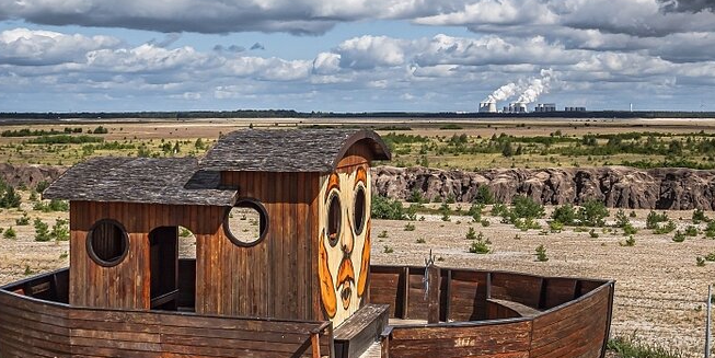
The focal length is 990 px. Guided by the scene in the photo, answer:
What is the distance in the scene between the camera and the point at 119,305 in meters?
14.1

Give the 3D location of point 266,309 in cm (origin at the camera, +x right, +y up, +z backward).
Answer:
(-123, -177, -1352)

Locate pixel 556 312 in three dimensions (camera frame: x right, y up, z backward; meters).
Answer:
(2.60, -1.74, -13.00)

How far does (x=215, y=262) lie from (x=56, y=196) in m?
2.44

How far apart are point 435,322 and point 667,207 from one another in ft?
112

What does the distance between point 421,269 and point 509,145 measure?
61698mm

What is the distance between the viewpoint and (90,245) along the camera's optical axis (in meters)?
14.2

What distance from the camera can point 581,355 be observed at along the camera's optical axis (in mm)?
13901

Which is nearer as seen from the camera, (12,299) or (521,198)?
(12,299)

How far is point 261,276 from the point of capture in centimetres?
1354

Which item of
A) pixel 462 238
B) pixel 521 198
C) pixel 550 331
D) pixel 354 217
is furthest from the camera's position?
pixel 521 198

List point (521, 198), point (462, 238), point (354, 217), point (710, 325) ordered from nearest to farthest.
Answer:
point (354, 217) → point (710, 325) → point (462, 238) → point (521, 198)

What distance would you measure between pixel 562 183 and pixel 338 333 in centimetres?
3853

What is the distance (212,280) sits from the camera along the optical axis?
1373 cm

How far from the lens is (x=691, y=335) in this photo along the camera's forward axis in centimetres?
1944

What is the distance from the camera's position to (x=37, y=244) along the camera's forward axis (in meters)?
33.2

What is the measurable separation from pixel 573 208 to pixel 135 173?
34.5m

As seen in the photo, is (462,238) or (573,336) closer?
(573,336)

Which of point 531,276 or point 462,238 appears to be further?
point 462,238

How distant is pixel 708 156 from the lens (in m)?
70.8

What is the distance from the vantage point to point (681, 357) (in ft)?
56.8

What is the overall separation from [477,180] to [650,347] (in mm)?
34757

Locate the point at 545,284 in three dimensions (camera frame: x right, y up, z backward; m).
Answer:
(3.09, -1.72, -16.32)
